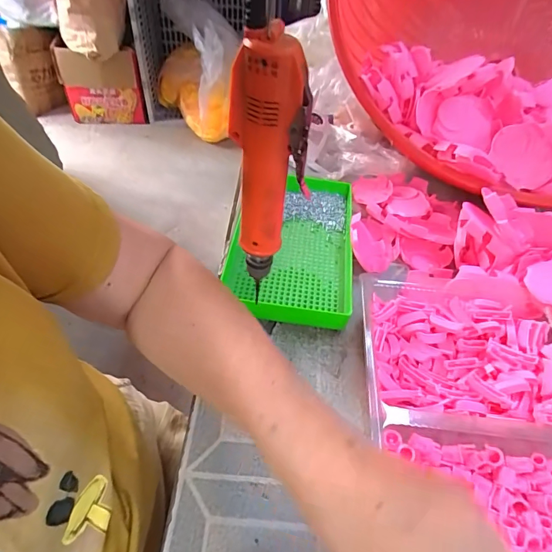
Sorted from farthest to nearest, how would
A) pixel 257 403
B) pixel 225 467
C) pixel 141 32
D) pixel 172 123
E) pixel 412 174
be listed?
pixel 172 123, pixel 141 32, pixel 412 174, pixel 225 467, pixel 257 403

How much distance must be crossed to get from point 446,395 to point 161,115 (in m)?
2.147

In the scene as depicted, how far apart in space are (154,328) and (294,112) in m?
0.200

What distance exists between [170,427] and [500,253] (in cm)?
44.0

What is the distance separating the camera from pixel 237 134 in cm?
25.9

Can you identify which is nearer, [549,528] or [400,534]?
[400,534]

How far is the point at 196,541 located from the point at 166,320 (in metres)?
0.172

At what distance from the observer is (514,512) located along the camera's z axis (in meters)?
0.314

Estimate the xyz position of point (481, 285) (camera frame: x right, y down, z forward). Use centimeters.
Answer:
(23.1, 1.1, 44.5)

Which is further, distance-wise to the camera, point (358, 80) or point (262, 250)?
point (358, 80)

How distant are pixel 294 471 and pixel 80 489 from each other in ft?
0.547

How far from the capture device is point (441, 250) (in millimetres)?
535

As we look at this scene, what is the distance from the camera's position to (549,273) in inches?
17.11

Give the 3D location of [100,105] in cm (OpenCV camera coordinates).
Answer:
(-88.1, -85.5, 198.5)

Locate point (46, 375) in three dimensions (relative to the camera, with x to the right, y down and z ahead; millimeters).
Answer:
(-133, 58, 232)

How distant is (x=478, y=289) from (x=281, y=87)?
1.117ft

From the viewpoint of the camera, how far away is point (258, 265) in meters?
0.340

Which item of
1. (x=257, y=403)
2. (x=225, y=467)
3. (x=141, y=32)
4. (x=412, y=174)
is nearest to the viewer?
(x=257, y=403)

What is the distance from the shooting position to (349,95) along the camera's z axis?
2.183ft

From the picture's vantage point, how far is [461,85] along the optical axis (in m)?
0.528

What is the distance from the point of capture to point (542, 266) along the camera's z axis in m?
0.441

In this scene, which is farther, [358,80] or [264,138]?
[358,80]

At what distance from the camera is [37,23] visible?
5.847 feet
